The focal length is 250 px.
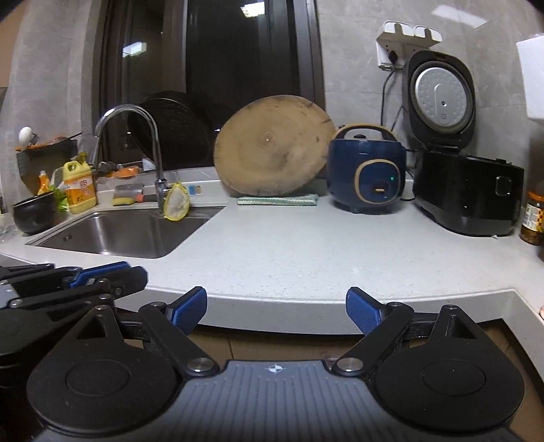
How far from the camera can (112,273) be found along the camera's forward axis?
0.145 metres

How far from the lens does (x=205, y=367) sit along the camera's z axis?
0.180 ft

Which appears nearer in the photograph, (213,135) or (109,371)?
(109,371)

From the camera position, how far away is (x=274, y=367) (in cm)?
5.6

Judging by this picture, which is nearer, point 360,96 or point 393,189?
point 393,189

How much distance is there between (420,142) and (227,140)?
0.625m

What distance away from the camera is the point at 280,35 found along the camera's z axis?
75.2 centimetres

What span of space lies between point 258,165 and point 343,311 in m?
0.584

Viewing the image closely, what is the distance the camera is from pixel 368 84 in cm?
68.9

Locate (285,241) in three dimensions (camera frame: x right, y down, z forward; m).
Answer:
(0.020, 0.024, 0.483)

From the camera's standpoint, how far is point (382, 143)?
1.763 ft

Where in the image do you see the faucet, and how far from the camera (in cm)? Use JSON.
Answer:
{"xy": [158, 154], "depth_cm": 75.2}

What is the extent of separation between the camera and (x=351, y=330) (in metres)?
0.297

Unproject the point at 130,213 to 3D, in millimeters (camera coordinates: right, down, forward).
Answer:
(-555, -59, 863)

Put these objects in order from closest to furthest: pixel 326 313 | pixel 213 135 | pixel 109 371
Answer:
pixel 109 371
pixel 326 313
pixel 213 135

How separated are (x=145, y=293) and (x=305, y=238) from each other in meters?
0.309

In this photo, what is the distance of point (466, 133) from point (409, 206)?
0.331m

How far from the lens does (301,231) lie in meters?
0.528
